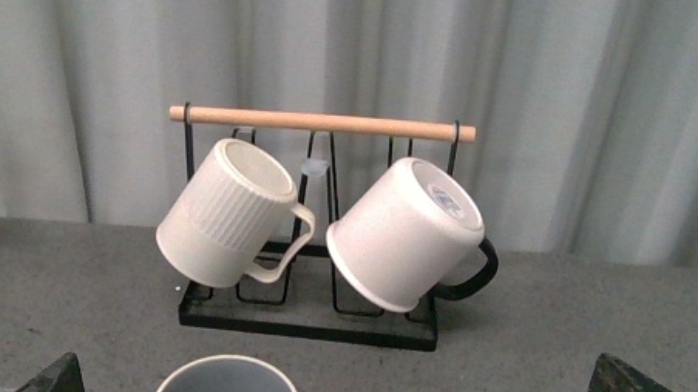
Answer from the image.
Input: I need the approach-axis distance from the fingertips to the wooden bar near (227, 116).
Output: ~414 millimetres
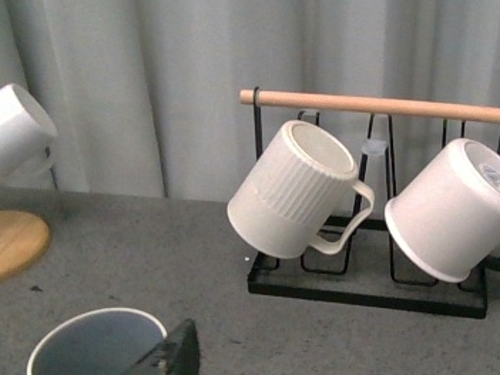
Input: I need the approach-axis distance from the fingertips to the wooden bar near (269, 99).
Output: ~414 millimetres
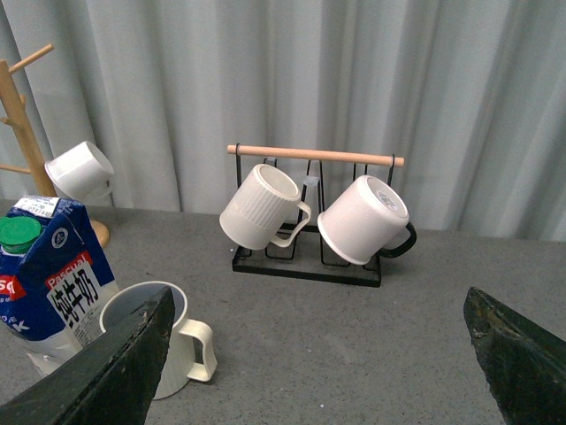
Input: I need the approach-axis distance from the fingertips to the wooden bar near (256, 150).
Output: ~413 millimetres
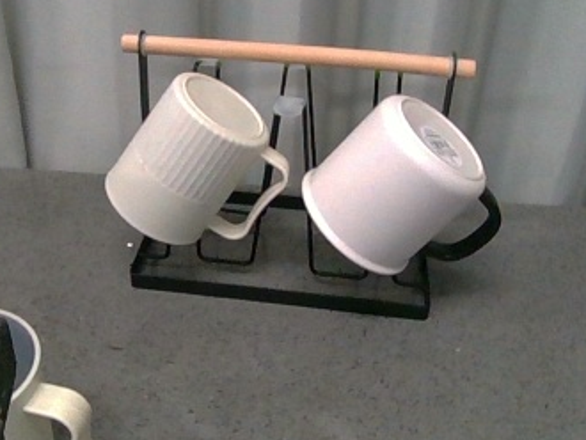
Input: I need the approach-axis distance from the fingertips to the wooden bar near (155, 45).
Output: ~414 millimetres
